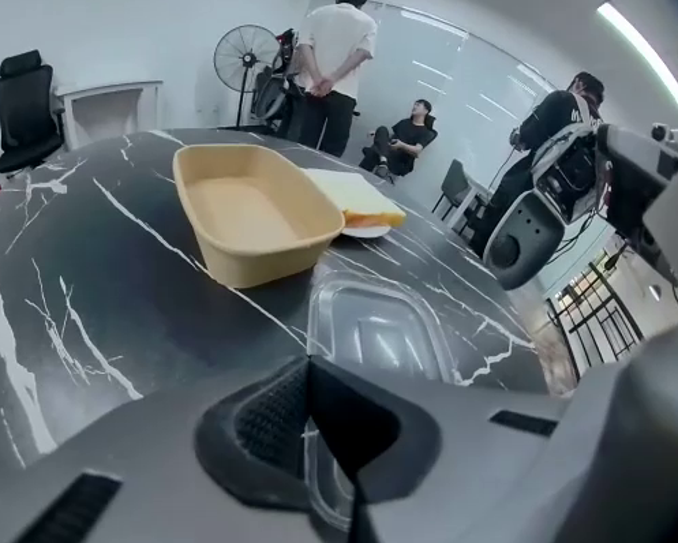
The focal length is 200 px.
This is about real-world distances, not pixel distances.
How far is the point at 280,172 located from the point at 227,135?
24.4 cm

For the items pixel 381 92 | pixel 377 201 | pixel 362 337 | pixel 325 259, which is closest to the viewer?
pixel 362 337

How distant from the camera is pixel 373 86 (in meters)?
2.156

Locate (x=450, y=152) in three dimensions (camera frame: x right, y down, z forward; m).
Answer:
(1.530, -1.538, 2.376)

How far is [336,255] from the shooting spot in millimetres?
202

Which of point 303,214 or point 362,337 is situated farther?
point 303,214

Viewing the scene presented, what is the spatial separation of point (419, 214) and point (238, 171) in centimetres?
32.2

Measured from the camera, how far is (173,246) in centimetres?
13.1

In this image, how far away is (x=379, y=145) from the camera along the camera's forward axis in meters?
1.979

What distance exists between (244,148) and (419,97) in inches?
119.85

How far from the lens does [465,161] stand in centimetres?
237.8

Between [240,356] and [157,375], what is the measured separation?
4.9 cm

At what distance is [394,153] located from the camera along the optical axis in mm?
2066

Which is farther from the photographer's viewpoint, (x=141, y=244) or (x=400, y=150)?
(x=400, y=150)

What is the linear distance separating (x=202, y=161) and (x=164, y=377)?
204mm

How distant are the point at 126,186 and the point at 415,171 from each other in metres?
3.127

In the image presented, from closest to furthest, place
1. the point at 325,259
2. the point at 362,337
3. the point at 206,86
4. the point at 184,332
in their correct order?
the point at 184,332, the point at 362,337, the point at 325,259, the point at 206,86

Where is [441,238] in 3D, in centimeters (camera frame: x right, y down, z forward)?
(17.9, -5.6, 34.6)

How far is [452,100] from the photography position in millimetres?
1995

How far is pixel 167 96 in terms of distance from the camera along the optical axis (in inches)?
49.60

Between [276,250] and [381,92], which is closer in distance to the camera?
[276,250]

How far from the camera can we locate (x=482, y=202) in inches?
68.34

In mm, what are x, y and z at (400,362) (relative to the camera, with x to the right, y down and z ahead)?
(48, 69, 152)
